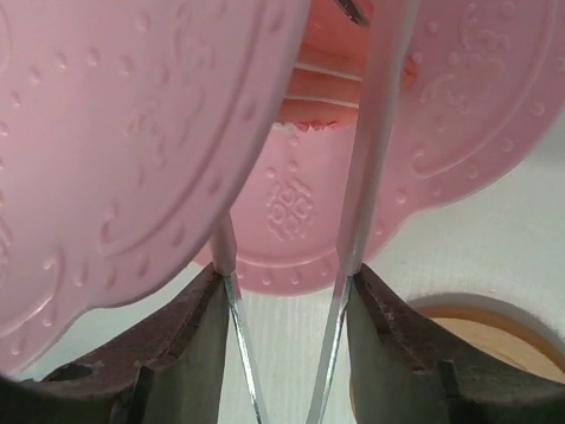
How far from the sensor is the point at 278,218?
0.196 metres

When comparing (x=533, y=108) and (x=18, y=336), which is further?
(x=533, y=108)

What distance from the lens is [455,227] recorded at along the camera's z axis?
17.7cm

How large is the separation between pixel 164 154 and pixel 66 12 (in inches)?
1.18

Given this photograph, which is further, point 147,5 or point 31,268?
point 31,268

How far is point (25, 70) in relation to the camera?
3.47 inches

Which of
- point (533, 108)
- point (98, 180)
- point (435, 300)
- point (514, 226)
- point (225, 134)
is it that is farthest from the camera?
point (435, 300)

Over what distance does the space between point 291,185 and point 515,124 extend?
0.080m

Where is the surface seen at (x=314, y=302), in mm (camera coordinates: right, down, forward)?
(13, 38, 214)

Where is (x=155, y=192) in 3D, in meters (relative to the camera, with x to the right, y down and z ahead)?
(-0.017, -0.003, 0.070)

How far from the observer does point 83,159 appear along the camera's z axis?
0.273ft

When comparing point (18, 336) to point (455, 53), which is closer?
point (18, 336)

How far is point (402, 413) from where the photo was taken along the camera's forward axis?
0.073 m

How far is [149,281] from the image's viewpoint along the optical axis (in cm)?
7.2

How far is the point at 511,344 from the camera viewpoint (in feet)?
0.574

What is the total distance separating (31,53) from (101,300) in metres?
0.043

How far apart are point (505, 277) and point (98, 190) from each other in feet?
0.474

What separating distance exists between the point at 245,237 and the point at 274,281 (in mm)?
22

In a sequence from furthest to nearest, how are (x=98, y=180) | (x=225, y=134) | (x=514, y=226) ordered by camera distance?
(x=514, y=226) → (x=98, y=180) → (x=225, y=134)

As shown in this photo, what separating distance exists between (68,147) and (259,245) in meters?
0.121

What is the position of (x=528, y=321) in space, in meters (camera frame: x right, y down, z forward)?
(0.086, 0.038, 0.176)

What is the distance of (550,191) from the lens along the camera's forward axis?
0.159 metres

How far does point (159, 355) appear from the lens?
0.081m
